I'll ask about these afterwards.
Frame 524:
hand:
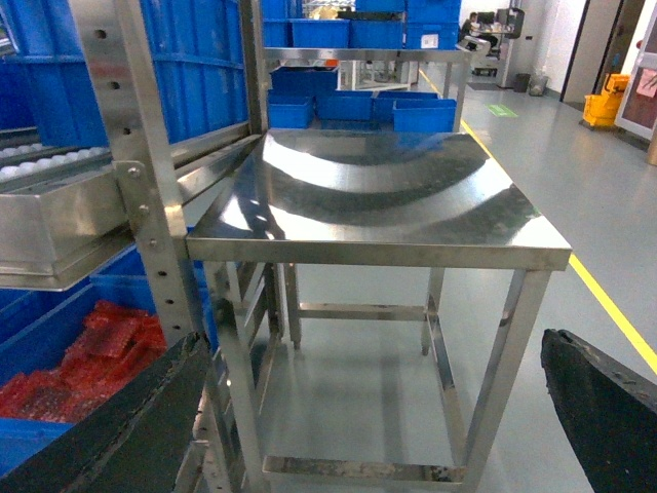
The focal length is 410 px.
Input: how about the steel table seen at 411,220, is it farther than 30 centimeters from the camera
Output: Yes
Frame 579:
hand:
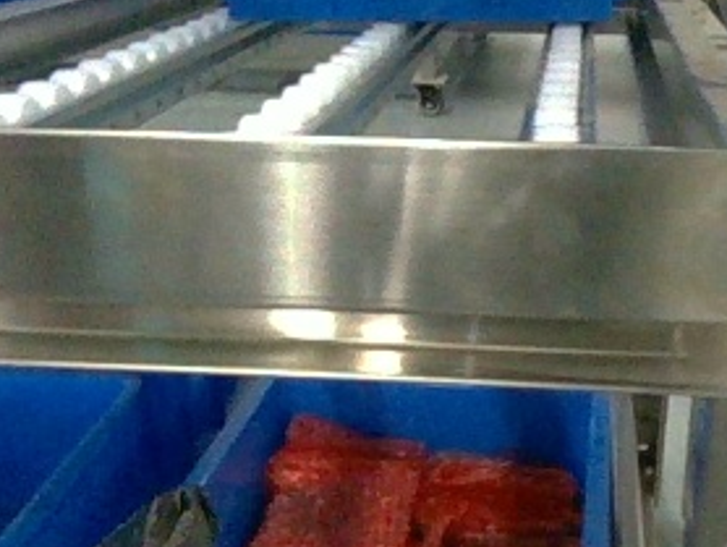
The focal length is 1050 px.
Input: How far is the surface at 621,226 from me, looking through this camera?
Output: 37.8 centimeters
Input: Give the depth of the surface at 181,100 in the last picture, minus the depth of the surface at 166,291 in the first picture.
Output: 19.8 centimeters
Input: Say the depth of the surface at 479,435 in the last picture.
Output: 104.0 centimeters
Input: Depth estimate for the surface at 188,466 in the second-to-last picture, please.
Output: 76.7 centimeters
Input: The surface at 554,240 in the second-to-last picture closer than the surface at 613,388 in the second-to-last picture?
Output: No
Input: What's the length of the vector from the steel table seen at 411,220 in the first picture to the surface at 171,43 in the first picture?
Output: 55.8 centimeters
